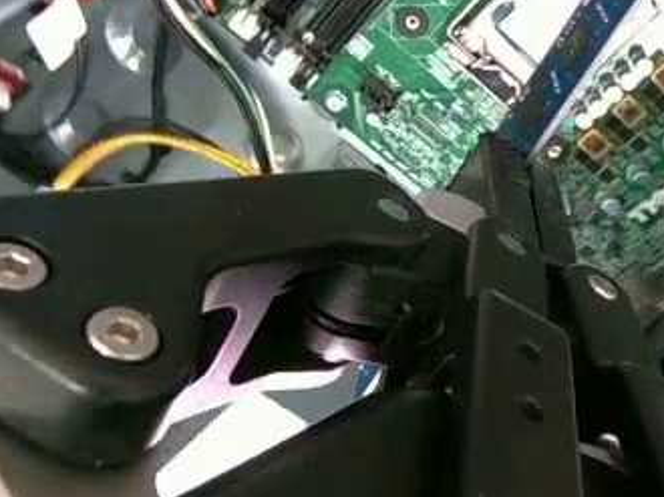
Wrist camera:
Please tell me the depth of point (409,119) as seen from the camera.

~31 centimeters

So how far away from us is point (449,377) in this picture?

~9 centimeters

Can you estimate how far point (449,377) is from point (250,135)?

~23 centimeters

